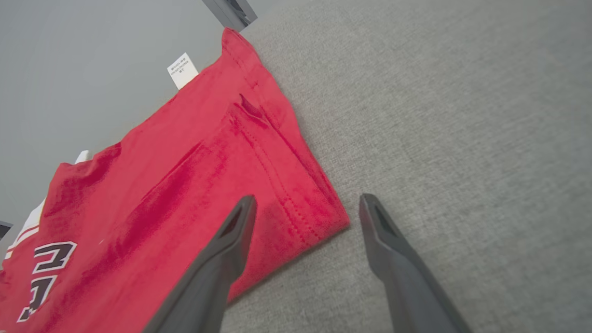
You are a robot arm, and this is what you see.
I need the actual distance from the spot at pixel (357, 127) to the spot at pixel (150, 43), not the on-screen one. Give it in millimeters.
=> 584 mm.
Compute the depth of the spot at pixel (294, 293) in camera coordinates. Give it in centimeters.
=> 9.8 cm.
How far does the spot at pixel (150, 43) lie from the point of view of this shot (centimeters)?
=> 54.6 cm.
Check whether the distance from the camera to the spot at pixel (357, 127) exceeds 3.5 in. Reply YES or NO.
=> YES.
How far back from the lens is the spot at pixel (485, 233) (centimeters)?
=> 7.8 cm.
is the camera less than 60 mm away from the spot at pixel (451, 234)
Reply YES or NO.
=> NO.
